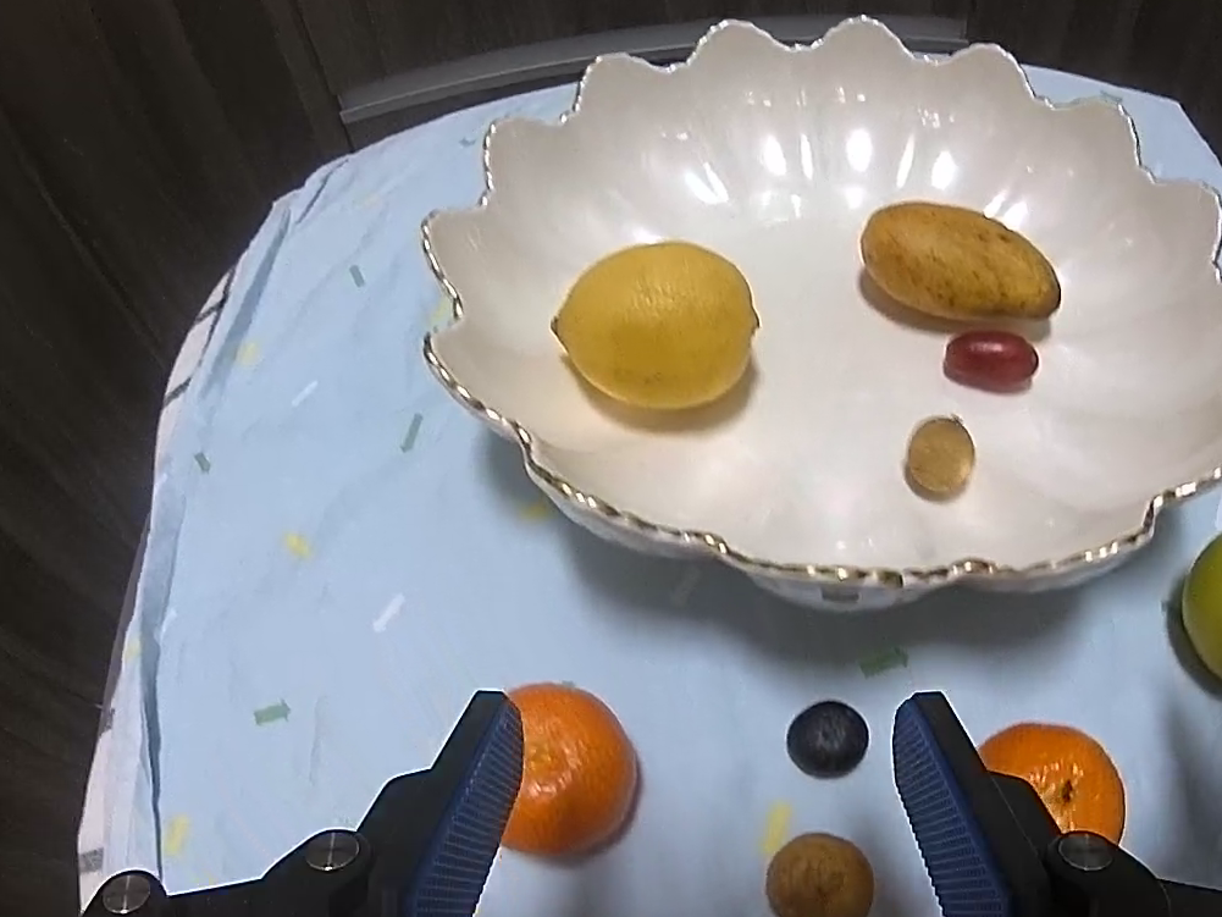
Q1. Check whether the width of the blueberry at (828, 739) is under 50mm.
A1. yes

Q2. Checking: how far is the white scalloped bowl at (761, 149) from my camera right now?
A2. roughly 304mm

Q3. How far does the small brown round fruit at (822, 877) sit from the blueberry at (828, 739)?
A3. roughly 39mm

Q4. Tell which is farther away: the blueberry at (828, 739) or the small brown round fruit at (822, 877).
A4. the blueberry

